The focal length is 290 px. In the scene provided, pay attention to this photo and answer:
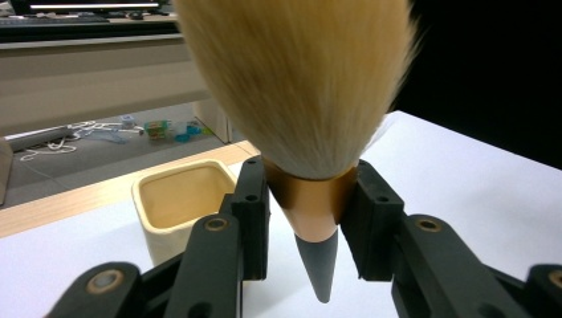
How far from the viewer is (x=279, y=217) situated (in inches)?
14.31

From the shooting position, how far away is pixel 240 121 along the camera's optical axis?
0.222 ft

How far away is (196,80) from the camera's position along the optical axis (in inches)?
62.84

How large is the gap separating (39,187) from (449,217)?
5.623ft

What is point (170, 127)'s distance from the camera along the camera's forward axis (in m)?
1.934

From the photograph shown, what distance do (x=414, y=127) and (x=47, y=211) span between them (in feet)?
2.218

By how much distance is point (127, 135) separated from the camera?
188.6cm

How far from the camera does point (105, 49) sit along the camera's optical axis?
49.74 inches

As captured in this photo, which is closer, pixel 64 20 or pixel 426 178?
pixel 426 178

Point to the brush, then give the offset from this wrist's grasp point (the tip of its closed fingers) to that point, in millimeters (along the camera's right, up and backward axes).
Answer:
[298, 80], offset (-7, 22, 55)

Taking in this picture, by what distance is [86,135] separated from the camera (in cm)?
185.3

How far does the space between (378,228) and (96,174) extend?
1.740 metres

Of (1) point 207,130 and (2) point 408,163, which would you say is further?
(1) point 207,130

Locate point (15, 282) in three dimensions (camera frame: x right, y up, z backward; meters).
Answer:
(-0.252, -0.119, -0.272)

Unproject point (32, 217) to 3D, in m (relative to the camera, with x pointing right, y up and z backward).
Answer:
(-0.327, -0.079, -0.377)

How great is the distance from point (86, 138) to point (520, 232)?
212.8 cm

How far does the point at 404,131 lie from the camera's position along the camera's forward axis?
610 mm

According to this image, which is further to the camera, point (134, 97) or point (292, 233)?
point (134, 97)
